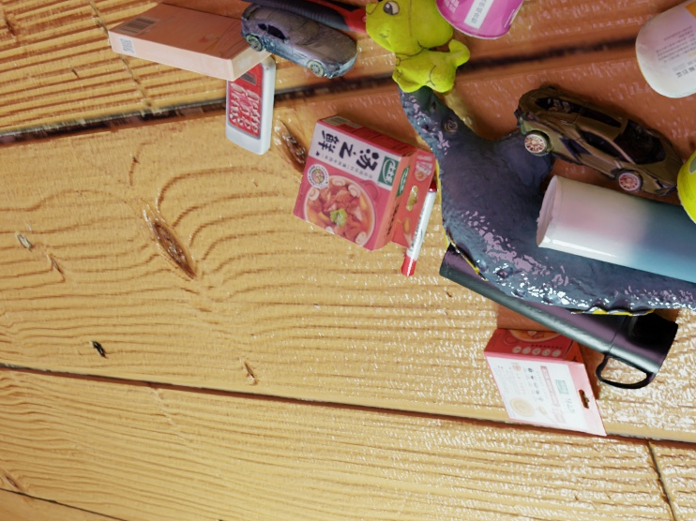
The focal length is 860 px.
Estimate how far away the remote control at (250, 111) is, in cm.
95.8
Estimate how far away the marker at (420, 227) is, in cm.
96.0
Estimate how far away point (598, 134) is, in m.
0.732
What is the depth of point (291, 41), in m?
0.829
